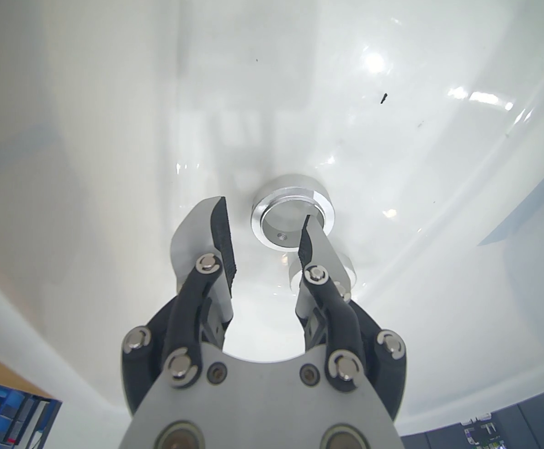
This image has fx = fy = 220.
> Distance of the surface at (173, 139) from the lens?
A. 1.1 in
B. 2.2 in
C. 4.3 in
C
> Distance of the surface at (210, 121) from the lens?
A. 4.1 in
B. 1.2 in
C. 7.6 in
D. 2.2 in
A
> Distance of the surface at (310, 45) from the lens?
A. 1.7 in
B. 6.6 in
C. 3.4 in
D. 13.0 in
C
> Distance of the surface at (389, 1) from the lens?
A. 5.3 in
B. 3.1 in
B
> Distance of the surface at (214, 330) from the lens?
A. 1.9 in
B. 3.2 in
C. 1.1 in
B
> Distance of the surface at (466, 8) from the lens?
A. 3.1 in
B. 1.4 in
A
